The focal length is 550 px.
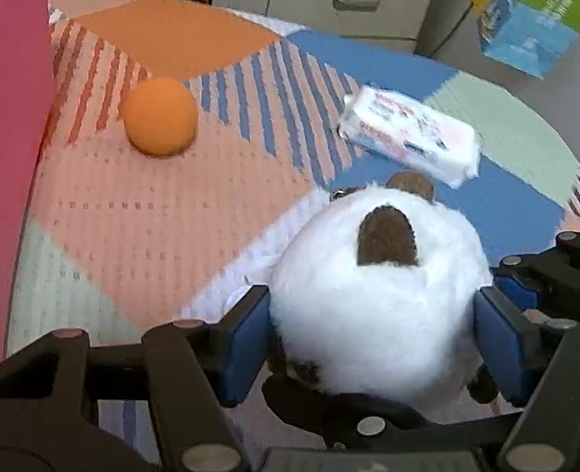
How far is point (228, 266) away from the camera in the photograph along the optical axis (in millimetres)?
251

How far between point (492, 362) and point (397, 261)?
1.46 inches

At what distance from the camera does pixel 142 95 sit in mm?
273

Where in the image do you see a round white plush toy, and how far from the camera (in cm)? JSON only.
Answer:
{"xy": [379, 298], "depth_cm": 14.1}

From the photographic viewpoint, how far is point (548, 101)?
737 mm

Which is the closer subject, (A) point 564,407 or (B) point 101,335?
(A) point 564,407

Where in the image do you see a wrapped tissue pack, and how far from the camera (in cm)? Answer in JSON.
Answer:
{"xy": [412, 135], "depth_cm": 31.1}

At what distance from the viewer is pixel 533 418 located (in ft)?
0.22

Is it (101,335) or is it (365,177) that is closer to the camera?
(101,335)

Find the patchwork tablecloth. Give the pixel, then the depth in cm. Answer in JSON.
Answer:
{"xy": [186, 224], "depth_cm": 26.3}

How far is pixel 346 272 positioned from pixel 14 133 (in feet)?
0.53

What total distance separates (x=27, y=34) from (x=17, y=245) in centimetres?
9.5

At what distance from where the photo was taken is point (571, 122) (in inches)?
27.30

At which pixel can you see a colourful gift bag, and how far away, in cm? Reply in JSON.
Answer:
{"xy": [549, 9], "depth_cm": 58.9}

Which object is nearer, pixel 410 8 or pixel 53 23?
pixel 53 23

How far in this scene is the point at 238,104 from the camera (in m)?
0.33

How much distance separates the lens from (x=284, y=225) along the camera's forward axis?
27.0 centimetres

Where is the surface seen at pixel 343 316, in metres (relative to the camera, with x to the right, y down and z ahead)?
(0.014, 0.021, 0.142)

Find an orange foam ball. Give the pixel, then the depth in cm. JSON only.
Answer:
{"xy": [160, 116], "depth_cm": 27.3}

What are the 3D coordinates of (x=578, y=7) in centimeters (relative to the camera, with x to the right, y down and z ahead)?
(35.4, -27.9, 57.5)

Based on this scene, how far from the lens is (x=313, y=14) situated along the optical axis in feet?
3.31

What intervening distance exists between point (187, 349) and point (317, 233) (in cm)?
6.5
